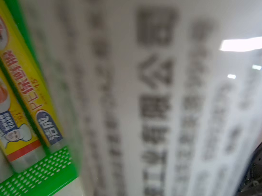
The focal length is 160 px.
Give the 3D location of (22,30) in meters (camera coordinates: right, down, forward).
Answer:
(-0.173, -0.104, 0.286)

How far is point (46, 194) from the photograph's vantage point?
8.46 inches

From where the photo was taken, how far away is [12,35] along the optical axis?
0.264m

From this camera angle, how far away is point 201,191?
0.177ft

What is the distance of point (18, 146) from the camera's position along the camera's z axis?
0.818 feet

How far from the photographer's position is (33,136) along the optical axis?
0.263 metres

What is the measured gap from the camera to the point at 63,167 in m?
0.235

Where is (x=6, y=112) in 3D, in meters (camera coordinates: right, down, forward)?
(-0.168, 0.017, 0.249)

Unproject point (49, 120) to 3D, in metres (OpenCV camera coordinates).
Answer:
(-0.122, 0.032, 0.268)

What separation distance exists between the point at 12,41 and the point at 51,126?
0.131 metres

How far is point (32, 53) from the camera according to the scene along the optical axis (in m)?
0.288

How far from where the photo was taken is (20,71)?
0.859ft

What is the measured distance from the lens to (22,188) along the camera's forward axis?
224 mm
